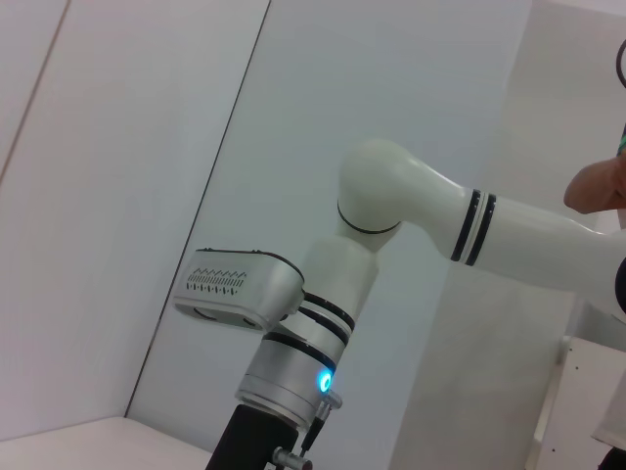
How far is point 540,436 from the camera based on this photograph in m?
1.709

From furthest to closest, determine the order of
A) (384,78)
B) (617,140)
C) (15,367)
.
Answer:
(617,140)
(384,78)
(15,367)

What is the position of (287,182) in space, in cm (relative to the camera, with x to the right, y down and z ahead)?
(-3.2, -8.9, 95.9)

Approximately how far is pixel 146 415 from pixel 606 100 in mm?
1608

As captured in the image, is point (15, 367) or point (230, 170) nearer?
point (15, 367)

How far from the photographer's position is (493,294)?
6.018 ft

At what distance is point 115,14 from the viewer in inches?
26.39

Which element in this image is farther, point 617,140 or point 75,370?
point 617,140

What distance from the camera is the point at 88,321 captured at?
0.781m

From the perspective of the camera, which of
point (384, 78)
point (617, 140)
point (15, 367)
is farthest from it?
point (617, 140)

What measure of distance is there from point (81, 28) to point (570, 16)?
166.7 cm

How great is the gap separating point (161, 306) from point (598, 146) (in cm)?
144.6

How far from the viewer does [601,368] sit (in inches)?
67.34

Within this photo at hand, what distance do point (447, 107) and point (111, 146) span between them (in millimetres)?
506

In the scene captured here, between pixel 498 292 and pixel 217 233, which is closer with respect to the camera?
pixel 217 233

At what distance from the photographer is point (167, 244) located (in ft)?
3.021

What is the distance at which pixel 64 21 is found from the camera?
615 millimetres

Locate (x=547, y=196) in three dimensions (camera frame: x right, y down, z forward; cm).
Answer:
(72.3, -12.5, 180.6)

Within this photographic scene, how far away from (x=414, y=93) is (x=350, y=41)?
133 millimetres

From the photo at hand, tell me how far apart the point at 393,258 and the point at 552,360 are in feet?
3.671

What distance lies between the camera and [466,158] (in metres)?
0.921

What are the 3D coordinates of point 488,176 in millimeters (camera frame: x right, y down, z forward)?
(557, -188, 1834)

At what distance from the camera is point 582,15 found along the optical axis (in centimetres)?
184.4
